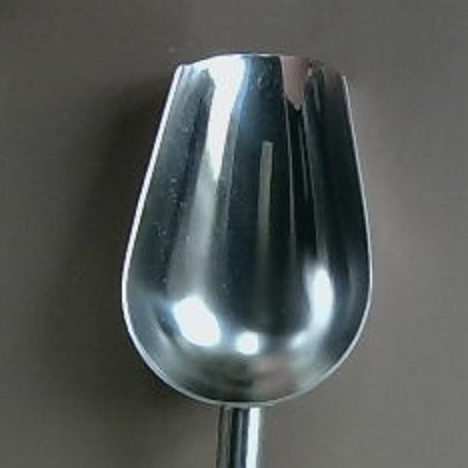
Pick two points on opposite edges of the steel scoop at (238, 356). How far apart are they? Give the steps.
Actual size ≈ 7.8 cm
Edge pixels: (141, 356), (345, 356)
Size in pixels = 345 − 141 = 204 px
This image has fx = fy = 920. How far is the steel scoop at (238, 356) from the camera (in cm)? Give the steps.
Depth = focal length × actual size ÷ size in pixels = 920 × 7.8 ÷ 204 = 35.2 cm
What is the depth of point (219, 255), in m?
0.377
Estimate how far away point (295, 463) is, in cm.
40.2
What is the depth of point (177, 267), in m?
0.370
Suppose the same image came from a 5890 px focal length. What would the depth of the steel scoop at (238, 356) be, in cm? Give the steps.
Depth = focal length × actual size ÷ size in pixels = 5890 × 7.8 ÷ 204 = 225.2 cm
